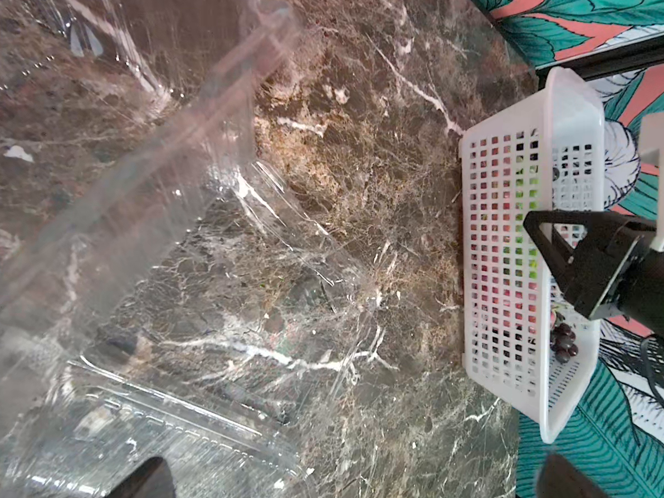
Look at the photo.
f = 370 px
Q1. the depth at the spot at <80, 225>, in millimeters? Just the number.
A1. 185

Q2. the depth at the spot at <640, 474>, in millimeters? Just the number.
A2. 540

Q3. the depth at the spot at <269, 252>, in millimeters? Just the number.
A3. 258

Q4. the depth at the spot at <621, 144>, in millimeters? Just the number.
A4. 586

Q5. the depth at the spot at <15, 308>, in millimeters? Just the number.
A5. 169

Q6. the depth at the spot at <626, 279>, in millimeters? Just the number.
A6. 245

